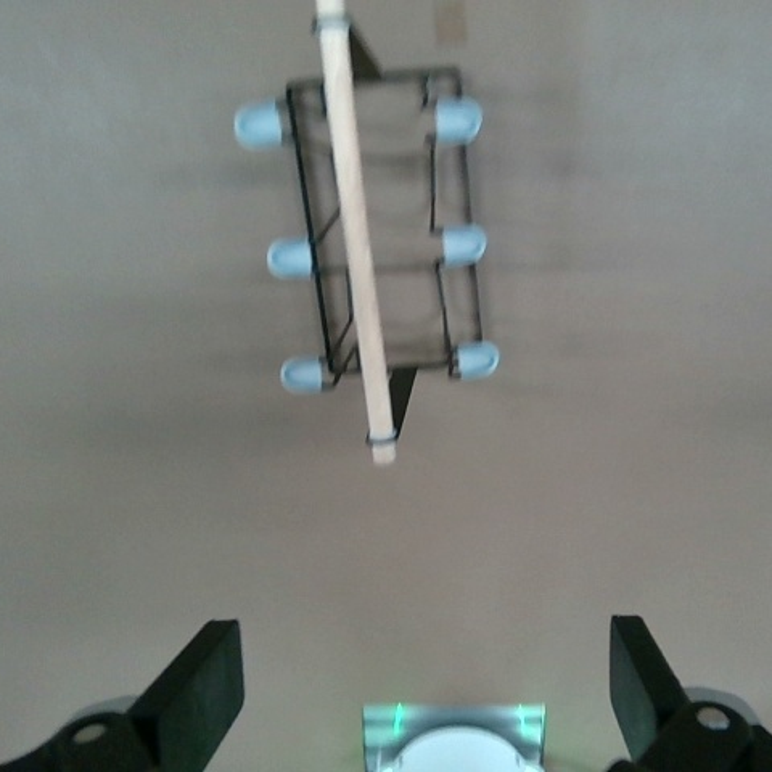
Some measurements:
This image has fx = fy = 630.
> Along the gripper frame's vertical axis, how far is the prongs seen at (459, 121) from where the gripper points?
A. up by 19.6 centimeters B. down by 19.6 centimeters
A. up by 19.6 centimeters
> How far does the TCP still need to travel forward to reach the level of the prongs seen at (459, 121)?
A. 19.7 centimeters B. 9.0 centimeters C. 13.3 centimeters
A. 19.7 centimeters
